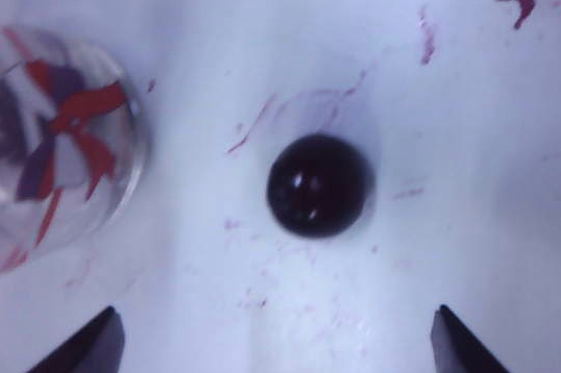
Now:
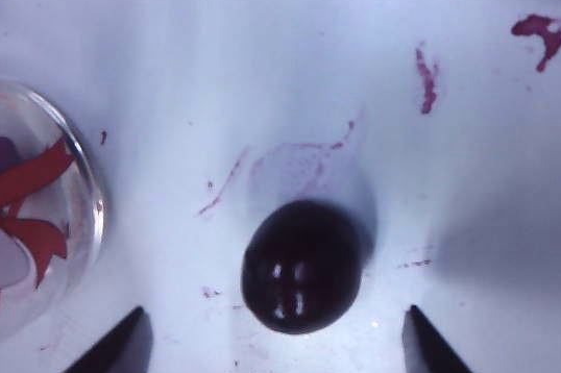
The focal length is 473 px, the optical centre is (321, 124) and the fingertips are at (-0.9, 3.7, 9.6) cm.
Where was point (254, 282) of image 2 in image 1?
[279, 190]
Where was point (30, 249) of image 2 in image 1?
[88, 161]
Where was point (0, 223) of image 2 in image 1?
[70, 131]
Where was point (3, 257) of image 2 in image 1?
[69, 161]
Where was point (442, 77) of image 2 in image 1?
[439, 34]
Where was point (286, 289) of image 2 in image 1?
[303, 198]
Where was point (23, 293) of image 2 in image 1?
[76, 201]
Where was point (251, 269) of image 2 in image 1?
[276, 179]
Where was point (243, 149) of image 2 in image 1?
[270, 96]
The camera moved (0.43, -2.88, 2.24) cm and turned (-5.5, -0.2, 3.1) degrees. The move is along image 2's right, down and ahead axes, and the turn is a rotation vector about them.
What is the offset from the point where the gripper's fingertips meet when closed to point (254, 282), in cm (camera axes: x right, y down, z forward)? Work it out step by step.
In image 1: (279, 190)
Lens distortion: small
With the camera's turn undone = (279, 190) rotated by (5.5, 0.2, -3.1) degrees = (283, 146)
Disparity in y = 146 - 282 = -136 px
Pixels from centre = 146 - 124 = 22 px
Depth = (focal length * move down - pixels from centre * move ahead) / disparity = (473 * (-2.88) - 22 * 2.24) / (-136) = (-1362.24 - 49.28) / (-136) = -1411.52 / (-136) = 10.4 cm
Right of the camera = (x - centre x) * depth / focal length = (254 - 321) * 10.4 / 473 = -1.5 cm
Down from the camera = (y - centre y) * depth / focal length = (282 - 124) * 10.4 / 473 = 3.5 cm
Offset = (right, down, depth) - fingertips = (-1.5, 3.5, 10.4) - (-0.9, 3.7, 9.6) = (-0.6, -0.2, 0.8) cm
Between the fingers? maybe
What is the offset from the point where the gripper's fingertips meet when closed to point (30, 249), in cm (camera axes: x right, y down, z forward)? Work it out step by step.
In image 1: (88, 161)
Lens distortion: small
With the camera's turn undone = (88, 161) rotated by (5.5, 0.2, -3.1) degrees = (92, 128)
Disparity in y = 128 - 249 = -121 px
Pixels from centre = 128 - 124 = 4 px
Depth = (focal length * move down - pixels from centre * move ahead) / disparity = (473 * (-2.88) - 4 * 2.24) / (-121) = (-1362.24 - 8.96) / (-121) = -1371.2 / (-121) = 11.3 cm
Right of the camera = (x - centre x) * depth / focal length = (30 - 321) * 11.3 / 473 = -7.0 cm
Down from the camera = (y - centre y) * depth / focal length = (249 - 124) * 11.3 / 473 = 3.0 cm
Offset = (right, down, depth) - fingertips = (-7.0, 3.0, 11.3) - (-0.9, 3.7, 9.6) = (-6.1, -0.7, 1.7) cm
Between the fingers? no
